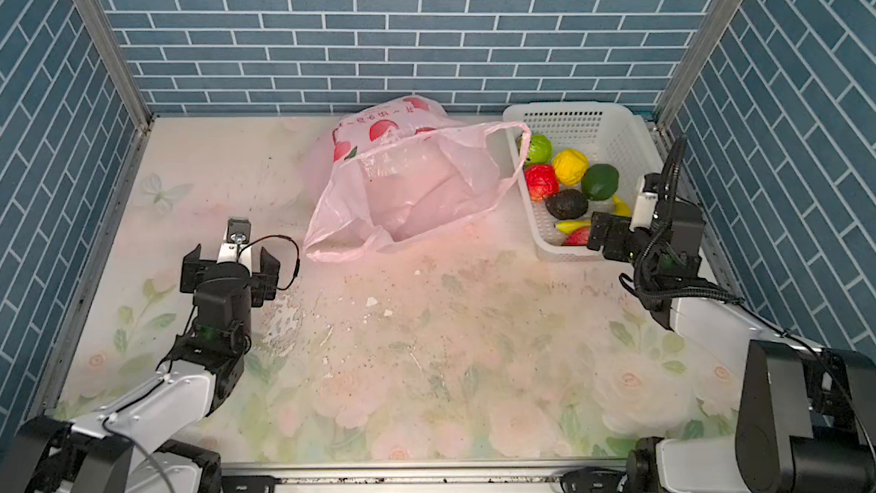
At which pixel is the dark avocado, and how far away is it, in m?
(567, 204), 1.020 m
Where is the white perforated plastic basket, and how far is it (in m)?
(608, 134), 1.161 m
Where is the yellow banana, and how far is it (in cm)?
(561, 227), 101.7 cm
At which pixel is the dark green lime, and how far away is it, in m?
(599, 181), 1.068 m
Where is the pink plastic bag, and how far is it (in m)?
(400, 172), 1.133 m
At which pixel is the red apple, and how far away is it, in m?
(541, 181), 1.038 m
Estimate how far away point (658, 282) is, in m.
0.703
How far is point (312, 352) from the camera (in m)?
0.896
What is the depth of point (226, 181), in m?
1.121
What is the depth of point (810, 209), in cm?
84.9
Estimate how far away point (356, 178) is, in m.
0.917
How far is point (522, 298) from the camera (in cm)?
96.5
